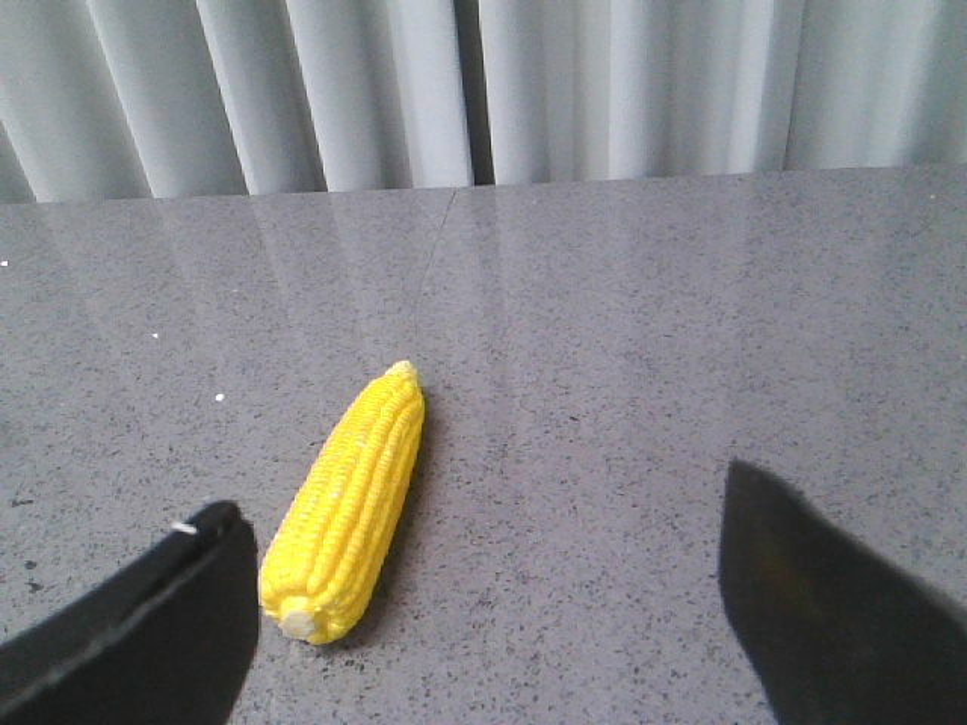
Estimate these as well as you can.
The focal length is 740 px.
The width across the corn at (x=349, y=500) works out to 5 cm.
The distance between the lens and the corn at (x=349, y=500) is 34 cm.
